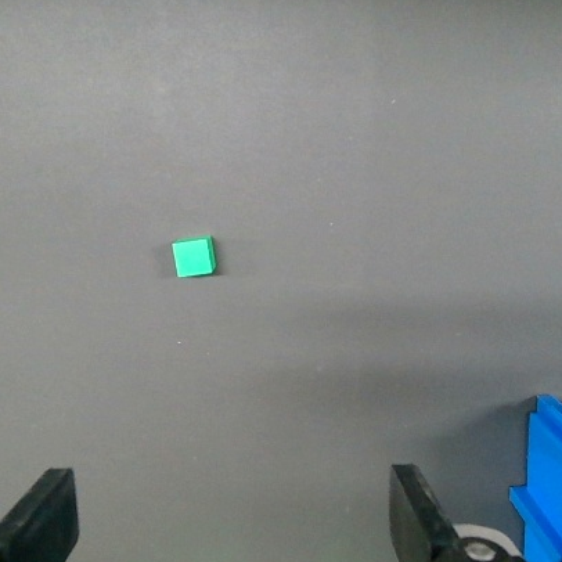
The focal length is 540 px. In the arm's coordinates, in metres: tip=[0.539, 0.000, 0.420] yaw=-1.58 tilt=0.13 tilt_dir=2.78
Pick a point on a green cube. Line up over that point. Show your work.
Green cube: at (195, 252)
Where the gripper would land: (276, 274)
Offset right in the image ≈ -0.082 m
Offset up in the image ≈ 0.029 m
Image right, in the arm's axes = (cos(yaw), sin(yaw)) = (cos(-1.58), sin(-1.58)) = (-0.009, -1.000)
Image up, in the arm's axes = (-sin(yaw), cos(yaw)) = (1.000, -0.009)
Move = offset right · image right + offset up · image up = -0.082 · (-0.009, -1.000) + 0.029 · (1.000, -0.009) = (0.030, 0.082) m
New position = tip + move = (0.539, 0.000) + (0.030, 0.082) = (0.569, 0.082) m
Length of the move = √(0.030² + 0.082²) = 0.087 m
Lined up before moving (within 0.02 m)? 0.087 ≥ 0.02, so no
